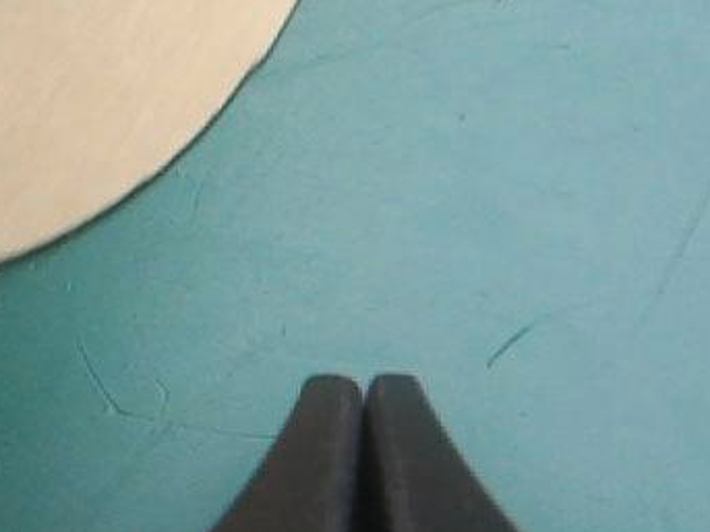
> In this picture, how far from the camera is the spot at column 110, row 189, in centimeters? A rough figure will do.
21 cm
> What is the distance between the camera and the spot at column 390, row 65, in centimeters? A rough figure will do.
22 cm
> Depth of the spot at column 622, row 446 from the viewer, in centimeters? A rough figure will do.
20 cm
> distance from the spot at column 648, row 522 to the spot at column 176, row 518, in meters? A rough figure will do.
0.09 m
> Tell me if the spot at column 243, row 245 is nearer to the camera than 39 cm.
yes
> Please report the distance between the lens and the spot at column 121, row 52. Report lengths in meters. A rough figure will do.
0.22 m
